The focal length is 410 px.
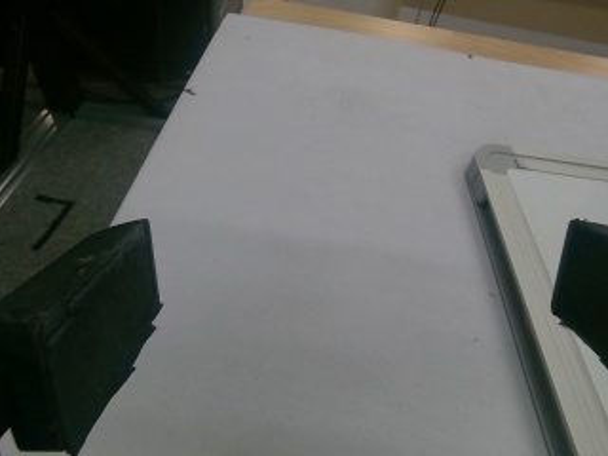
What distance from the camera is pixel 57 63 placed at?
1121mm

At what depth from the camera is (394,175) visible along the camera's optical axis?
223 millimetres

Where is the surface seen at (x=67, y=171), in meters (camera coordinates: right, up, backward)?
(-0.623, 0.147, -1.092)

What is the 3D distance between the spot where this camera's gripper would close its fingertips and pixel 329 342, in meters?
0.056

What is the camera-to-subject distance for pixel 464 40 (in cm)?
44.9

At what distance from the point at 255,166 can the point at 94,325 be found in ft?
0.505

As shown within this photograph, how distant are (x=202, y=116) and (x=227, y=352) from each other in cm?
14.3

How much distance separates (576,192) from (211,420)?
0.713 ft

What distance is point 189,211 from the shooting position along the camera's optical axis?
0.606ft

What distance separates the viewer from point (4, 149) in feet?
3.389

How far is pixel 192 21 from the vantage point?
110.3 centimetres

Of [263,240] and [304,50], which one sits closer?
[263,240]

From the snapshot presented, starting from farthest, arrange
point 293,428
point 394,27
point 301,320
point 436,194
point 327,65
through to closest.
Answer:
point 394,27 > point 327,65 > point 436,194 > point 301,320 > point 293,428

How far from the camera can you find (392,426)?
0.133 metres

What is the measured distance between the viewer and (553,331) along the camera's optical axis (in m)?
0.153

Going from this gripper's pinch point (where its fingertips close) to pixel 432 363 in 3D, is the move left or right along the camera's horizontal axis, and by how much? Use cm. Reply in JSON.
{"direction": "right", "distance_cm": 3.5}

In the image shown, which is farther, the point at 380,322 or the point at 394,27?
the point at 394,27

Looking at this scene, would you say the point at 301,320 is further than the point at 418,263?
No

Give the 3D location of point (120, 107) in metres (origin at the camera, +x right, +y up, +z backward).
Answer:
(-0.580, 0.382, -1.312)

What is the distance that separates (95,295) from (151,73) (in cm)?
128.3

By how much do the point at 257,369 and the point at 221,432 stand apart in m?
0.023

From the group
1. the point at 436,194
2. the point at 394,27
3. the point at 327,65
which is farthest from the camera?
the point at 394,27

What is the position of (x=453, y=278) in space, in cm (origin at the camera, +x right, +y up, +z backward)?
(6.6, -2.2, -18.0)

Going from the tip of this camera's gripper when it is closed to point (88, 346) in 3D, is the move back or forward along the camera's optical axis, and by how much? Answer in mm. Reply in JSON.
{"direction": "back", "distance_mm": 48}

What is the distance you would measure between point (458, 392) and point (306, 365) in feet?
0.180

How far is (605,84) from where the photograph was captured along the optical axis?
35.6 cm

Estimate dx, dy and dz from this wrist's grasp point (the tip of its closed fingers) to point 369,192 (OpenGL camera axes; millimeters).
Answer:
(21, 20, -99)
